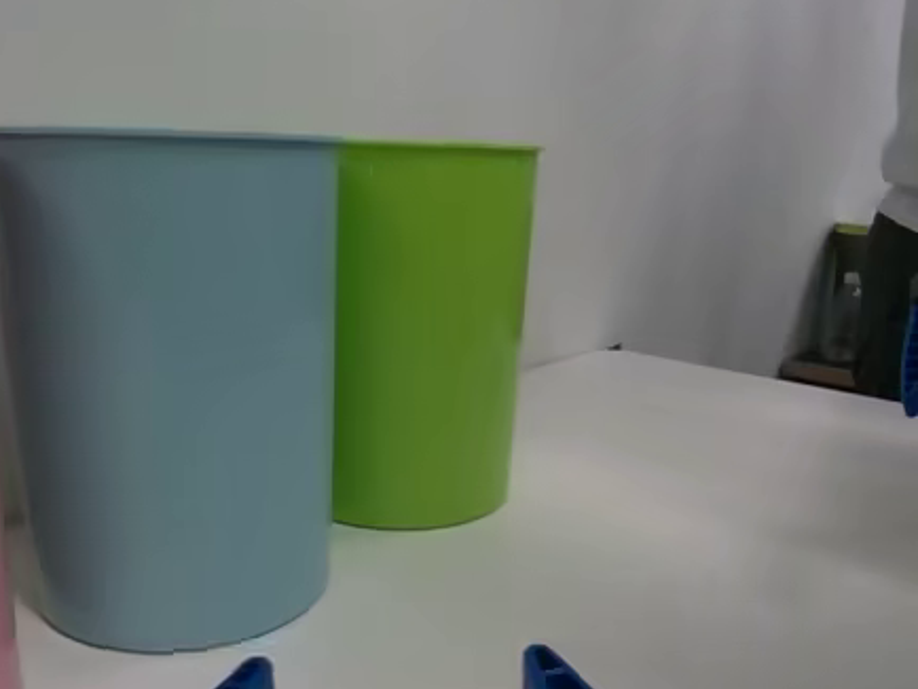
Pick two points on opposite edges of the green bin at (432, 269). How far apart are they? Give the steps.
Real size ≈ 21.5 cm
Opposite edges: (430, 524), (438, 146)
Size in pixels = √((438 − 430)² + (524 − 146)²) = 378 px
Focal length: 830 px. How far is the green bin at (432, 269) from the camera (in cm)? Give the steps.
Distance from the camera = focal length × real size / size in pixels = 830 × 21.5 / 378 = 47.2 cm
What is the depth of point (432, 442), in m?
0.484
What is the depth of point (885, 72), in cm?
145.7
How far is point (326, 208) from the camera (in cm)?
36.4
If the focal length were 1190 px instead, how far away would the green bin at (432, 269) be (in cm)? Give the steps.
Distance from the camera = focal length × real size / size in pixels = 1190 × 21.5 / 378 = 67.7 cm
